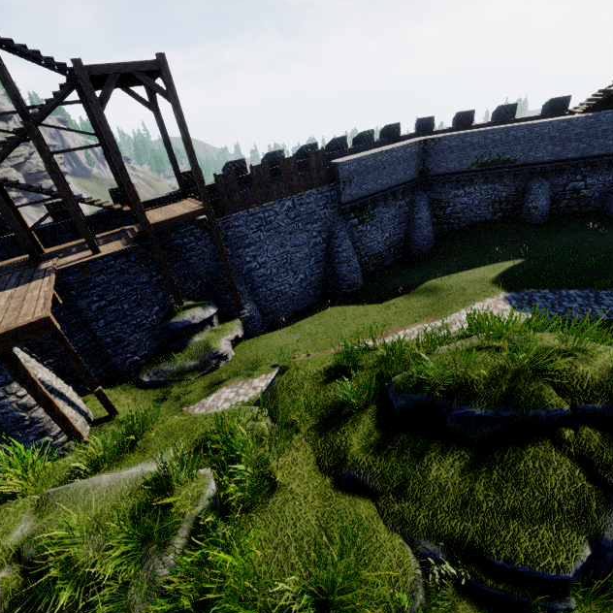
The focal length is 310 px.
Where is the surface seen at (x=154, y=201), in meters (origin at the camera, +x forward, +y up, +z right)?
(18.06, 6.12, -8.83)

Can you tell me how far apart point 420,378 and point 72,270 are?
14788mm

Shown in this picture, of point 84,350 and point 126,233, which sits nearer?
point 84,350

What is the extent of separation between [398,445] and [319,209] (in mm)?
17778

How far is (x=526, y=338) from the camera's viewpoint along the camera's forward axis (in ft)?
19.0

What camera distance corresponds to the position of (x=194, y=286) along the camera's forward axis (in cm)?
1727

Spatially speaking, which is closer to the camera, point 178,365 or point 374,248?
point 178,365

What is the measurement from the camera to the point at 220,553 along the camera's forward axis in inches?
149

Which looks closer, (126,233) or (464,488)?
(464,488)

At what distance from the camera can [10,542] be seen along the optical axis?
3.82m

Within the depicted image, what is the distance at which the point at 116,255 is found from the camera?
559 inches

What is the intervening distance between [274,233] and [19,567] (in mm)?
17442

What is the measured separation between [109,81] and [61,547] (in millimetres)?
14660

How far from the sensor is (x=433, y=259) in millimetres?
24093

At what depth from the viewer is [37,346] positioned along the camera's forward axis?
12967mm

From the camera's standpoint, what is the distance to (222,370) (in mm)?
15950

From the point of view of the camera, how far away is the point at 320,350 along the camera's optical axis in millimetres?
15572

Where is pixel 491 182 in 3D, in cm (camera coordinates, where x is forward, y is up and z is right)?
(2391, 952, 1420)

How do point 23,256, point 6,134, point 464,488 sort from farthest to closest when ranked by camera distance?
point 6,134, point 23,256, point 464,488

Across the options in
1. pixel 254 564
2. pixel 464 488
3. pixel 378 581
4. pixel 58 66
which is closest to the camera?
pixel 378 581

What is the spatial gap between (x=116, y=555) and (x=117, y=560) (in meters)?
0.15

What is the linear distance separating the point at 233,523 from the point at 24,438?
1166 cm

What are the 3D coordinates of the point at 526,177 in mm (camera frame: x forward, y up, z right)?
(23301, 9711, 16458)
